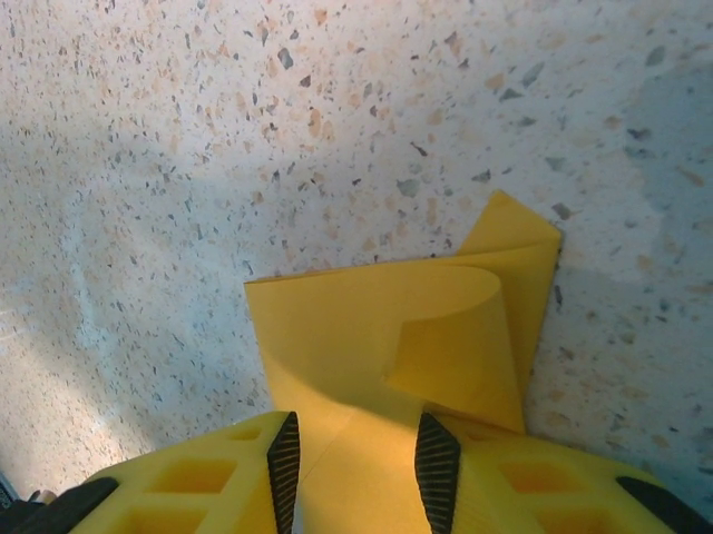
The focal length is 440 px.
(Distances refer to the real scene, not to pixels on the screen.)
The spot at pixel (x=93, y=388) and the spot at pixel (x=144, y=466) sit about 17.3cm from each other.
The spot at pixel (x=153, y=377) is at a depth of 16.6cm.
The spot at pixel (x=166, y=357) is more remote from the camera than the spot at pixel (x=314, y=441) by 4.2cm.
